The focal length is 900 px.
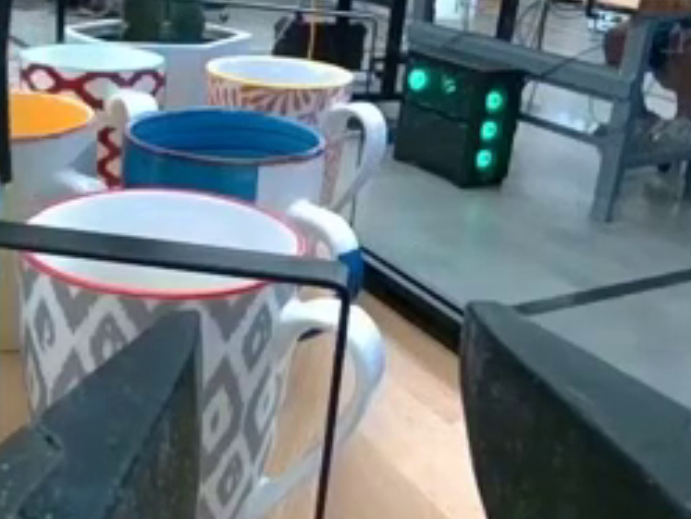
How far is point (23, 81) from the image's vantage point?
0.463 meters

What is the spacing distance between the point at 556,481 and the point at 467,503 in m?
0.345

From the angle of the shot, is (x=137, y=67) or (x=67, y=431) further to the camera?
(x=137, y=67)

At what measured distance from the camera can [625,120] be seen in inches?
126.14

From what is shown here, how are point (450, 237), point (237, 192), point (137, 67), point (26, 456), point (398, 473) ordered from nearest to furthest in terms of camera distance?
point (26, 456) → point (237, 192) → point (398, 473) → point (137, 67) → point (450, 237)

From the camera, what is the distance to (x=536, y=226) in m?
3.228

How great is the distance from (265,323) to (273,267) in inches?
1.77

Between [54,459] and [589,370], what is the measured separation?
0.050m

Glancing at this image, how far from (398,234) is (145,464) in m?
2.937

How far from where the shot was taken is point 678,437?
75mm

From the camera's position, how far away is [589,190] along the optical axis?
12.275 ft

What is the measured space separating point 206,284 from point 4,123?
115 mm

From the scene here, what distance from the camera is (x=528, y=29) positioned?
369.6 cm

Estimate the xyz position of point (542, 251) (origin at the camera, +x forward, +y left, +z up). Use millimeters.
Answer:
(2997, -623, 33)

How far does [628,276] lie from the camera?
290.7cm

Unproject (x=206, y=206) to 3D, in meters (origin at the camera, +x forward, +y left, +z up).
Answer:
(0.290, 0.046, 0.017)

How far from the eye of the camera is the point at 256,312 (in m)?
0.240

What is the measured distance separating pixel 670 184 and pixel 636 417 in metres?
4.076

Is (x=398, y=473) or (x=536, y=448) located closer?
(x=536, y=448)

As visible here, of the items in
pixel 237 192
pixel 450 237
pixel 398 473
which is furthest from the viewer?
pixel 450 237

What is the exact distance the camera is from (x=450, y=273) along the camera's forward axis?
2750mm

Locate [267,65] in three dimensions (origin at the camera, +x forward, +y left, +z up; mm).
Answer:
(512, 46, 113)
